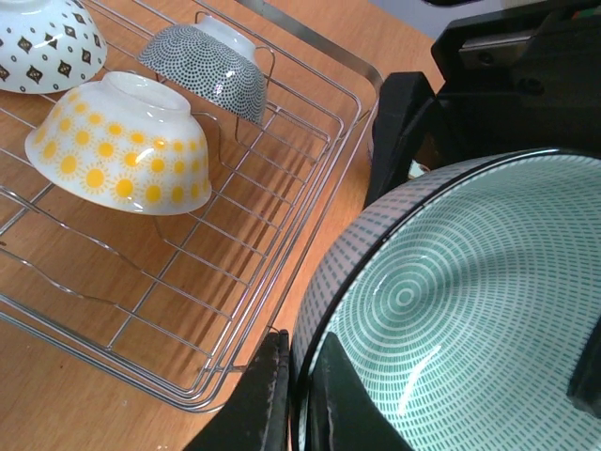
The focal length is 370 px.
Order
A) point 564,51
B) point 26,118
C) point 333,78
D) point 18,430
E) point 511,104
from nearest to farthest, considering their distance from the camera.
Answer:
point 564,51 < point 511,104 < point 18,430 < point 26,118 < point 333,78

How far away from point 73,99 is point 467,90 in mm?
212

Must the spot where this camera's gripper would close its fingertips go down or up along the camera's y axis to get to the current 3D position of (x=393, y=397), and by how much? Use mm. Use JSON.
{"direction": "down", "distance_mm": 28}

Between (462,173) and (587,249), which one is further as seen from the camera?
(587,249)

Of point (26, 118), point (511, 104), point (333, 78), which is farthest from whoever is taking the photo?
point (333, 78)

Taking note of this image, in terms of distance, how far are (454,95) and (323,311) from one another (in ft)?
0.391

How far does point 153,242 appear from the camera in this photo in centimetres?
31.1

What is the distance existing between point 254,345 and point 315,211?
14.6 cm

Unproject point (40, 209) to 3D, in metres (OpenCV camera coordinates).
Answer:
(-0.204, -0.011, 0.289)

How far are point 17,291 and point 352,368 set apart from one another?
0.289 meters

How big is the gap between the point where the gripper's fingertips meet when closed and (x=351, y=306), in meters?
0.028

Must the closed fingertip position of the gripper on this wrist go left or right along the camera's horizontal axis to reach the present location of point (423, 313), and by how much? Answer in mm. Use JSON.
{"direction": "right", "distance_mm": 45}

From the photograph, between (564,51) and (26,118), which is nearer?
(564,51)

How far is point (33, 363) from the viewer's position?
0.248m

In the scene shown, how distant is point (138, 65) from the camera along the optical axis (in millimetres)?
393

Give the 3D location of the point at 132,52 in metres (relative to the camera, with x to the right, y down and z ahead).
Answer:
(-0.180, -0.186, 0.398)

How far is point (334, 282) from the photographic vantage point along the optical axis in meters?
0.078

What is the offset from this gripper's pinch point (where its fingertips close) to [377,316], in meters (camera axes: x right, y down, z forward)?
(0.027, -0.002, 0.031)

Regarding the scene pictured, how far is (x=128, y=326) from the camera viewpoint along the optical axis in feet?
0.908

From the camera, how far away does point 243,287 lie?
319mm

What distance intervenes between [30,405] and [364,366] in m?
0.238

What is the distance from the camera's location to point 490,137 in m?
0.156

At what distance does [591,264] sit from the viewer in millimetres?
115

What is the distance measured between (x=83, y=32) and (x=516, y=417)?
15.48 inches

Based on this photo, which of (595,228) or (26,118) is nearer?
(595,228)

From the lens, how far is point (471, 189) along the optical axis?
0.104 m

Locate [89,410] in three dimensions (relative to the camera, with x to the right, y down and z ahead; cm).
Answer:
(-14.1, 12.7, 24.6)
